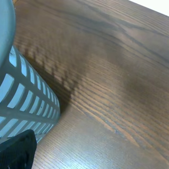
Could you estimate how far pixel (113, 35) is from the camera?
40.8 centimeters.
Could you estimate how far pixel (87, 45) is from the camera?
41.1 centimeters.
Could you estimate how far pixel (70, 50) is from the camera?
41.5 centimeters.
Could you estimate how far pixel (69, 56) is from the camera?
40.9 centimeters.
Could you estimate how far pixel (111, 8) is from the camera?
44.0 centimeters.
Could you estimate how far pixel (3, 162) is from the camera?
7.8 centimeters.
